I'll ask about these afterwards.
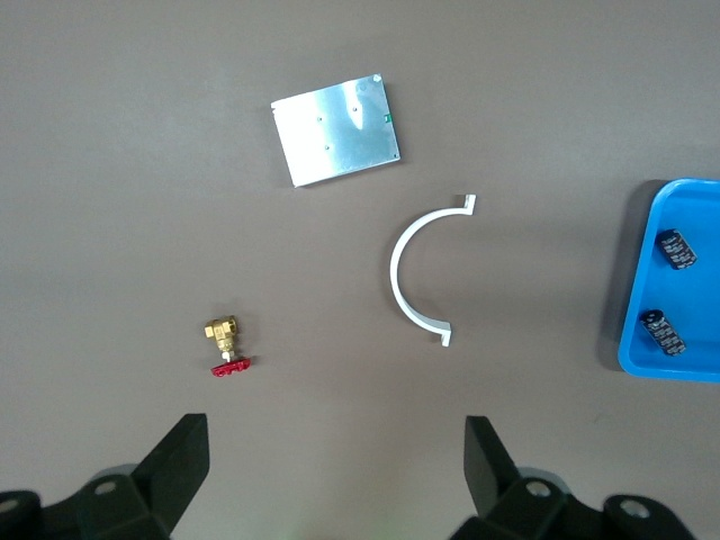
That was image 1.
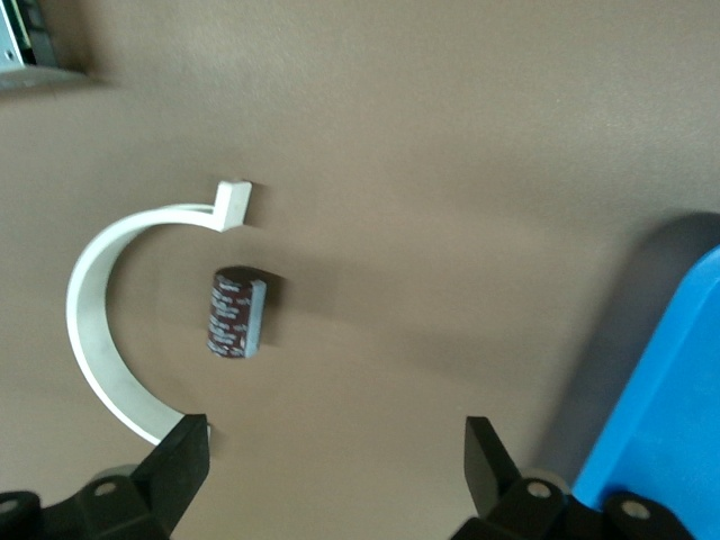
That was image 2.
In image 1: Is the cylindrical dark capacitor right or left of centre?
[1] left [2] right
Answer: 2
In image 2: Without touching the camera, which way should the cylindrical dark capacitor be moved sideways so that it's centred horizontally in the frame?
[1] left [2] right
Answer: 2
